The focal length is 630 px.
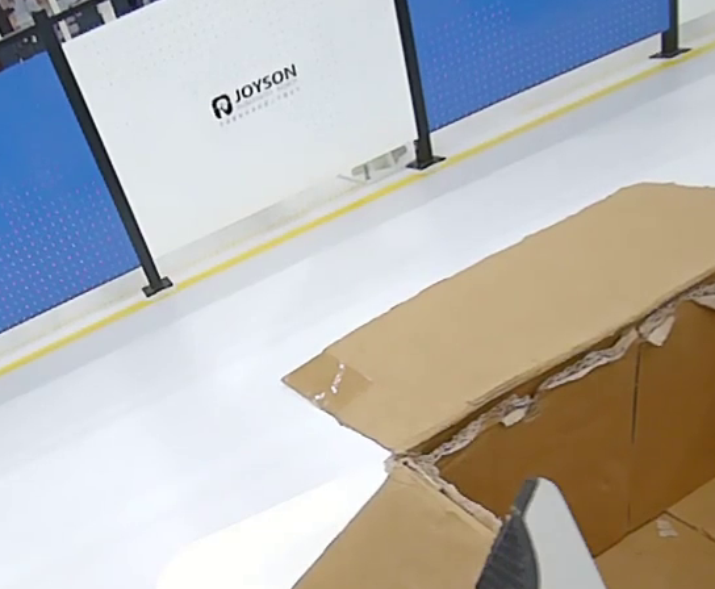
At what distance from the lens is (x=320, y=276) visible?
2.531 metres

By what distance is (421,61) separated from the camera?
3191mm

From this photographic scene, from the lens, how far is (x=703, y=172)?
2.531m

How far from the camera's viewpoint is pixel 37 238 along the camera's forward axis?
259.1cm

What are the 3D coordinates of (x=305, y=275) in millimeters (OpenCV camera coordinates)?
(-200, -76, 2571)

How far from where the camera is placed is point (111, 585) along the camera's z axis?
132.3 cm

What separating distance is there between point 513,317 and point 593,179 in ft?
7.976

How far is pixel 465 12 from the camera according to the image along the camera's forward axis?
10.572 ft

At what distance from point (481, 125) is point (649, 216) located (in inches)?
122.89

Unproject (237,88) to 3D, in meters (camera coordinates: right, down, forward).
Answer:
(-0.504, -0.851, 2.829)

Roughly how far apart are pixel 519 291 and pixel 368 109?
2.796 meters

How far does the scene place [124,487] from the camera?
1.637 metres

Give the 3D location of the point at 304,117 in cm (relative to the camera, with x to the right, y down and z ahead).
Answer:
(-24.2, -75.7, 299.8)

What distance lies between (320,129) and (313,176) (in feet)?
0.643

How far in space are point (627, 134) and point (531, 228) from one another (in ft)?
2.719

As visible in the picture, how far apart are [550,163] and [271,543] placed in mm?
2507

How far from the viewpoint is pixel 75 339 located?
2.588m

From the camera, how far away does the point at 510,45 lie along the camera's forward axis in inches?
132.67
